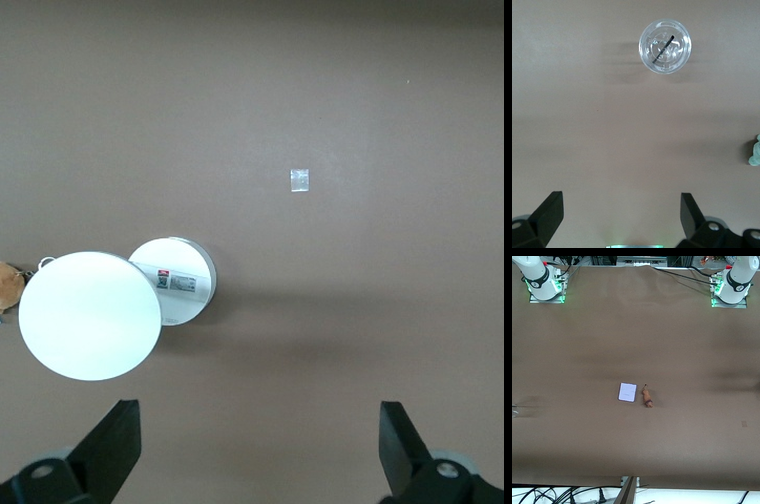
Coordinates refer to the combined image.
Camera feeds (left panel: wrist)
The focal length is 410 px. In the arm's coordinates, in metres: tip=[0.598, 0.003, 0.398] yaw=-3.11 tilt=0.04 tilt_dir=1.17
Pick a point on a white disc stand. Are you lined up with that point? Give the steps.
White disc stand: at (89, 316)
Going straight down, the gripper lands at: (284, 265)
Offset right in the picture ≈ -0.167 m
Offset up in the picture ≈ -0.012 m
Picture right, in the arm's axes = (cos(yaw), sin(yaw)) = (cos(-3.11), sin(-3.11)) = (-1.000, -0.032)
Picture up, in the arm's axes = (-sin(yaw), cos(yaw)) = (0.032, -1.000)
Move = offset right × picture right + offset up × picture up = -0.167 × (-1.000, -0.032) + (-0.012) × (0.032, -1.000) = (0.167, 0.017) m
Goal = tip + move = (0.598, 0.003) + (0.167, 0.017) = (0.765, 0.020) m
Length of the move = √(0.167² + 0.017²) = 0.168 m
Lined up (within 0.02 m)? 0.168 ≥ 0.02, so no
